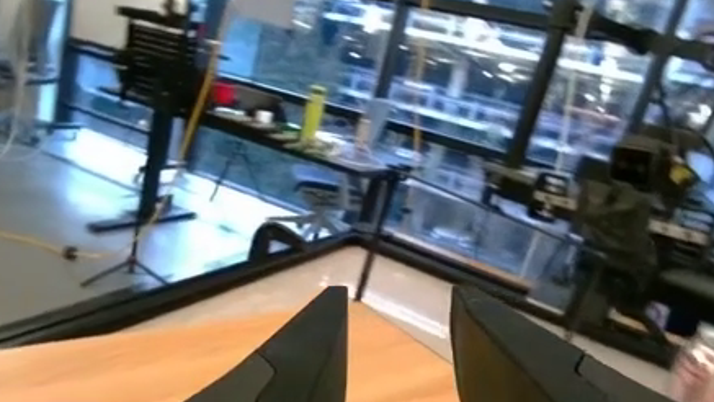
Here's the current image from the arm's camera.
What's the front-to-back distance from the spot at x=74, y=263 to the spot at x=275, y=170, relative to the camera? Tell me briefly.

With the spot at x=74, y=263 set to zero depth, the spot at x=275, y=170 sits at 1.40 metres.

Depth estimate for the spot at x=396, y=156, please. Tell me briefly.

The distance between the lens and the spot at x=396, y=156 is 3.30 metres.

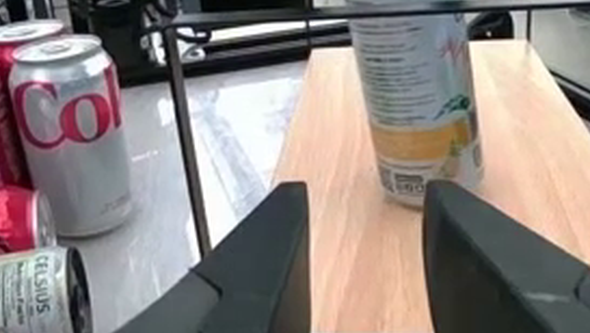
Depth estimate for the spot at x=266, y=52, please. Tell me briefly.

The distance between the lens and the spot at x=266, y=52 is 0.81 metres.

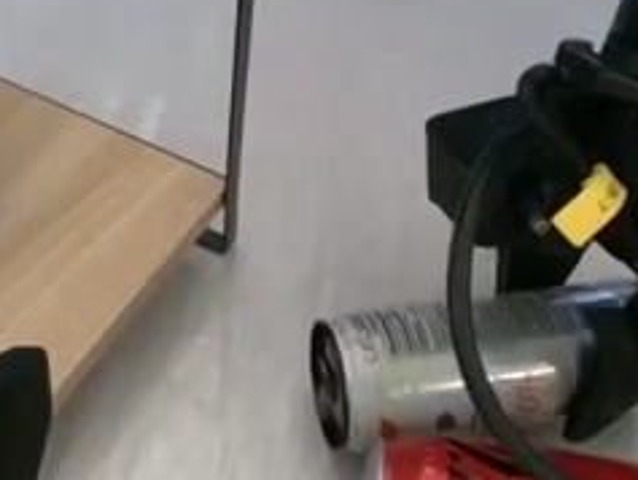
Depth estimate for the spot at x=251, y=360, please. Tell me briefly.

The distance between the lens and the spot at x=251, y=360 is 0.40 metres.

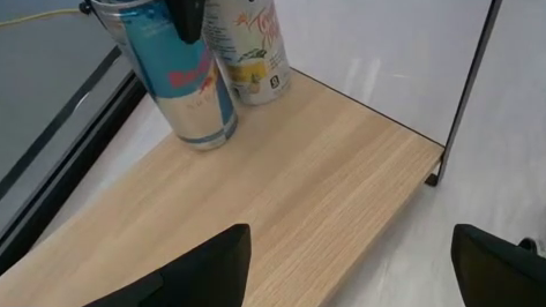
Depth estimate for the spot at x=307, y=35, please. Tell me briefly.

The distance between the lens and the spot at x=307, y=35 is 0.45 metres.

